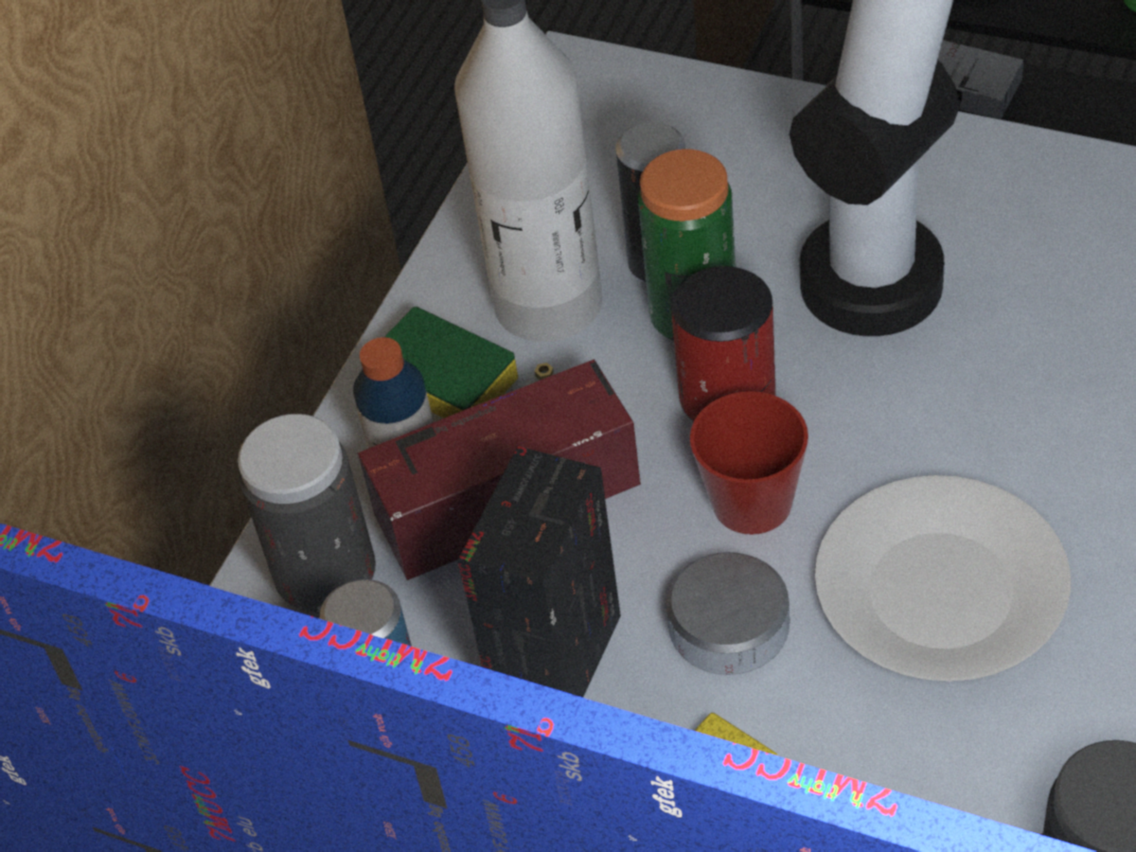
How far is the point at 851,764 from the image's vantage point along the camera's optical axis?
144.1cm

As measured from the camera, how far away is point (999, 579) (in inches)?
59.83

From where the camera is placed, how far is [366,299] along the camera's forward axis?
2262 millimetres

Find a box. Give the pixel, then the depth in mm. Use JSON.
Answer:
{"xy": [542, 573], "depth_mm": 1354}

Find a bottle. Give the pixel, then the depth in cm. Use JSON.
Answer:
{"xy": [389, 393], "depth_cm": 156.2}

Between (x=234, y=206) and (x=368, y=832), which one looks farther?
(x=234, y=206)

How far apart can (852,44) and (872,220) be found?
0.164m

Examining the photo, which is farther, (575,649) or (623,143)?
(623,143)

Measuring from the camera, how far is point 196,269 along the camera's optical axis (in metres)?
1.910

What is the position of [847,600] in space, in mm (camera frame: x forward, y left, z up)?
(1510, -195, -122)

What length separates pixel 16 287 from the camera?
1656mm

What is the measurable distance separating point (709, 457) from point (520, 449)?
201 mm

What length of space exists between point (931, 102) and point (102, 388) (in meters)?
0.727

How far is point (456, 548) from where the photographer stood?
1.570 metres

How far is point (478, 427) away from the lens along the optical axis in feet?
5.126

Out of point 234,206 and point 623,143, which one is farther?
point 234,206

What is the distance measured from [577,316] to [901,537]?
1.054ft

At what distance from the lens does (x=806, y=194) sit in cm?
178.7

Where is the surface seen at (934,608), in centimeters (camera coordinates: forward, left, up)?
(151.0, -25.6, -12.7)
